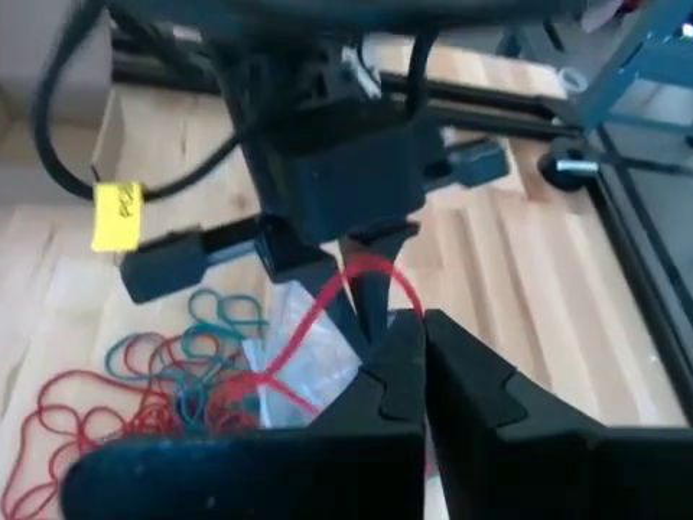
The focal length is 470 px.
range to the spot at (194,302) ... 16 inches
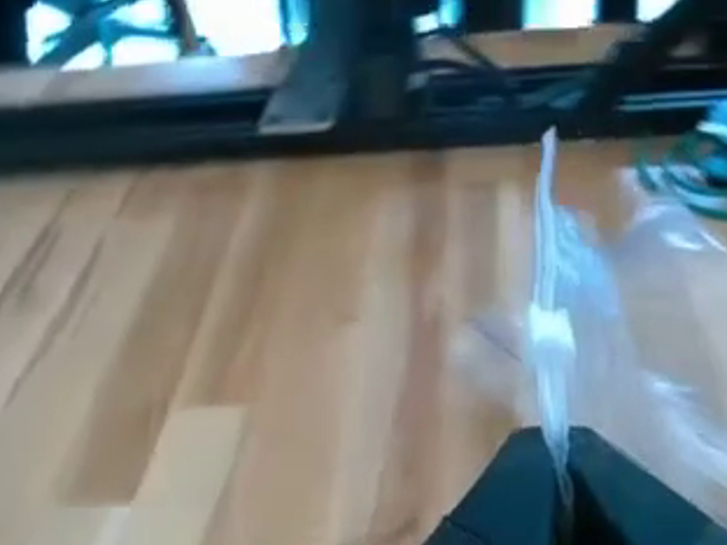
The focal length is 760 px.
range to the spot at (718,492) ... 11 inches
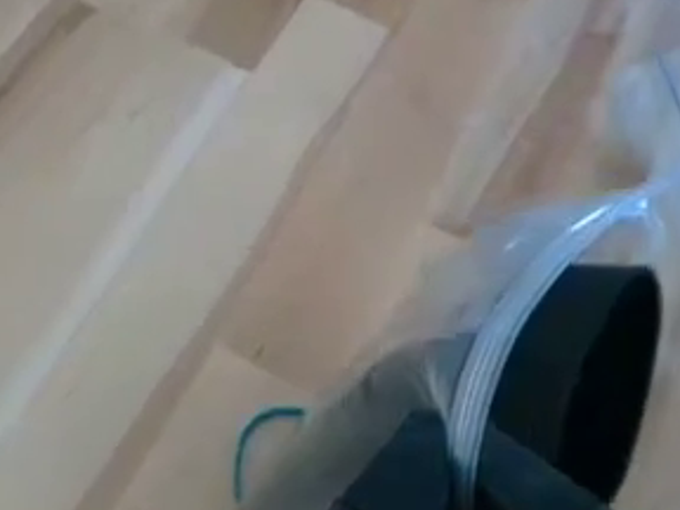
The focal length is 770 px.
range to the spot at (553,178) ... 13 inches
